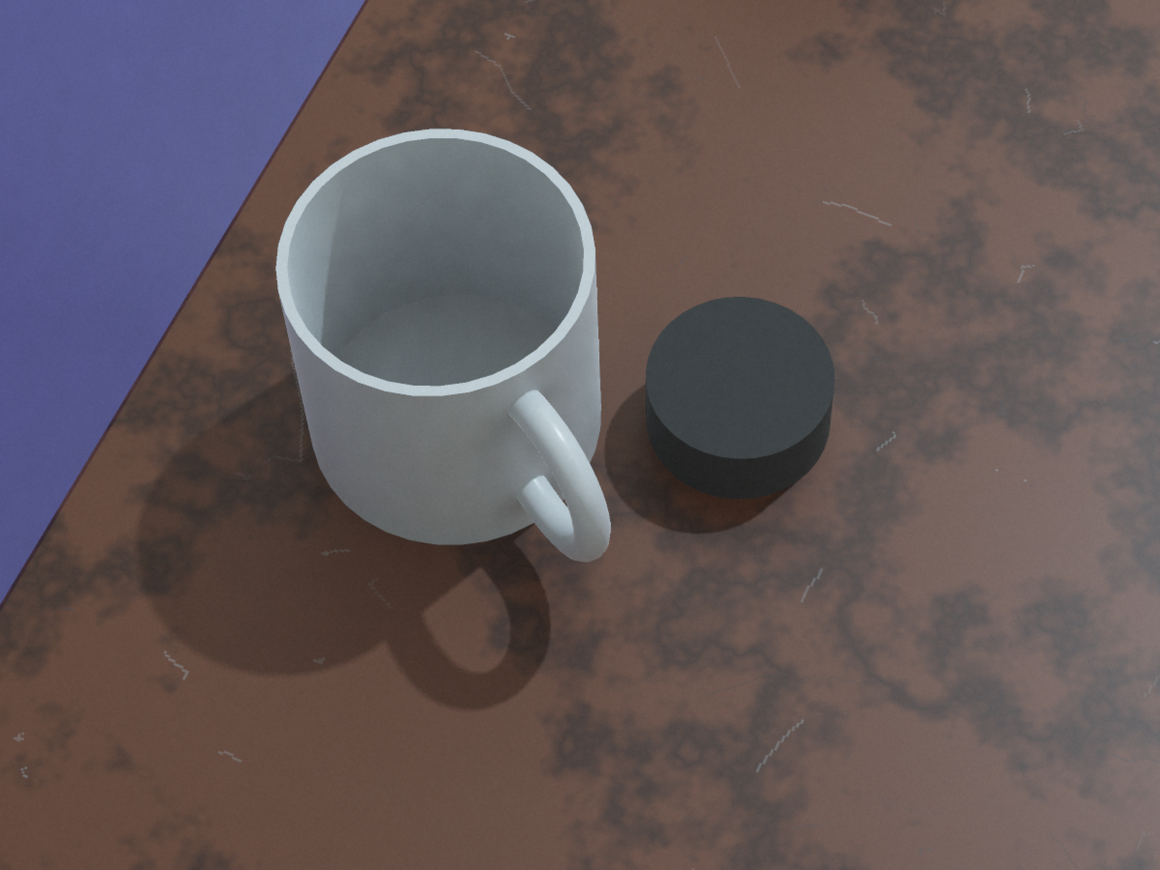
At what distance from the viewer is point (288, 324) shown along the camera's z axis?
0.73 metres

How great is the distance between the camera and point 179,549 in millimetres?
789

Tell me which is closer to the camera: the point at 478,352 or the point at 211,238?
the point at 478,352

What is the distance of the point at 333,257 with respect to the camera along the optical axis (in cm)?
77.8

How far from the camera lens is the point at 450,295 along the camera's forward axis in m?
0.82

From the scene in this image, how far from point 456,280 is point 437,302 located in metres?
0.01

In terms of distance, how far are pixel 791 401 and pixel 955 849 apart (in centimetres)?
13.3

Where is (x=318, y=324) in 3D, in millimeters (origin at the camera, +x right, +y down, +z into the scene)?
(-74, -31, 788)

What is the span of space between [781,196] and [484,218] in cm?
10.5

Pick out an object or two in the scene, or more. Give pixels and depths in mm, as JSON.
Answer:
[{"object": "cylinder", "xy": [739, 397], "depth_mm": 781}]

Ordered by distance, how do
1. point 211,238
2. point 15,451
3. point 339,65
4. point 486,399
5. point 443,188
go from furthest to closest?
point 211,238 → point 15,451 → point 339,65 → point 443,188 → point 486,399

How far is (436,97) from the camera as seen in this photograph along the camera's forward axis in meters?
0.87

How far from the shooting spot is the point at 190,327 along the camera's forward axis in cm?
82.6

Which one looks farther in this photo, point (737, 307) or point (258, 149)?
point (258, 149)

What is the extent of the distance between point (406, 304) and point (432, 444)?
96mm

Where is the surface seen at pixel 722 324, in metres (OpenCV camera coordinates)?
(0.041, -0.032, 0.794)

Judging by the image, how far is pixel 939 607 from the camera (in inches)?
30.45

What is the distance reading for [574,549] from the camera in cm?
74.3
